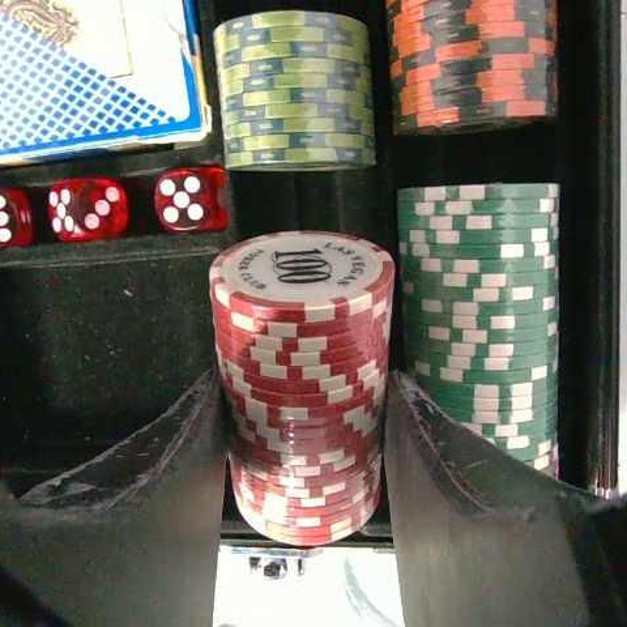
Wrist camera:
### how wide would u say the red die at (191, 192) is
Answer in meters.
Around 0.021m, I'd say.

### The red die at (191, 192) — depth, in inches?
6.3in.

